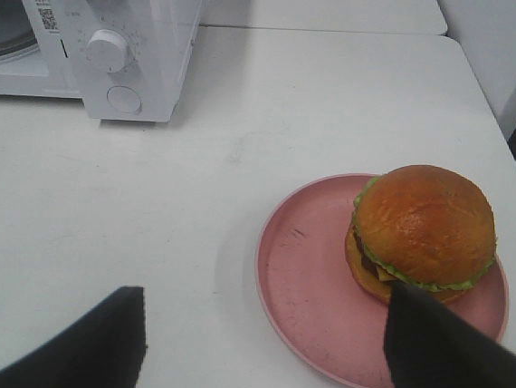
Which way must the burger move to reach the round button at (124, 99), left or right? Left
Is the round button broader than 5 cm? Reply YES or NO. NO
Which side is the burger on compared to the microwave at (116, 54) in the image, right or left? Right
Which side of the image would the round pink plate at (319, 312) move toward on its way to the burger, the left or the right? Right
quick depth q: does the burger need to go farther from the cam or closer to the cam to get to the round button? Farther
